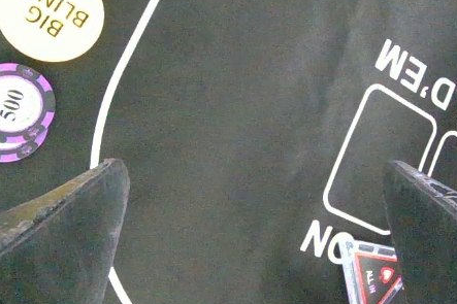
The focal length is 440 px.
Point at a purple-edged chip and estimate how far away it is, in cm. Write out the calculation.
Location: (9, 94)
Edges: (0, 142), (19, 64)
Span in the image = √((19 − 0)² + (142 − 64)²) = 80 px
True span ≈ 3.9 cm
Depth = focal length × true span ÷ span in the image = 440 × 3.9 ÷ 80 = 21.4 cm
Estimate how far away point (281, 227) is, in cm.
28.5
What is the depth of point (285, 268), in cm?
28.9
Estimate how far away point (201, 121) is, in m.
0.261
